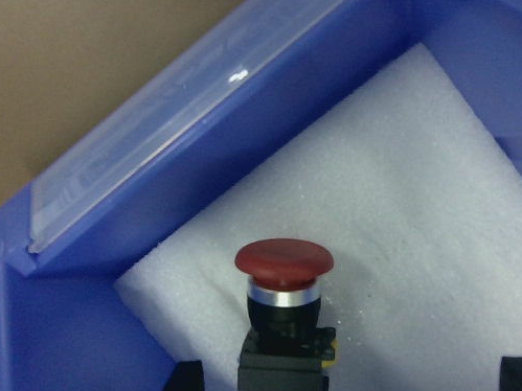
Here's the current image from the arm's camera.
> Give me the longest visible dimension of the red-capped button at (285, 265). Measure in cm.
About 3.6 cm.
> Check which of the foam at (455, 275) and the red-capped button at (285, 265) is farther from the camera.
The foam is deeper.
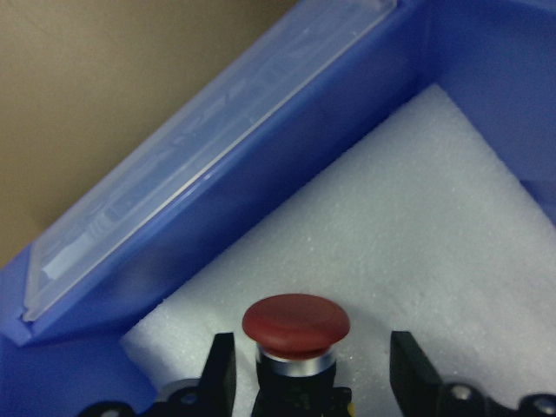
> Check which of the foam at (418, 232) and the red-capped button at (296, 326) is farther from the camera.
The foam is deeper.
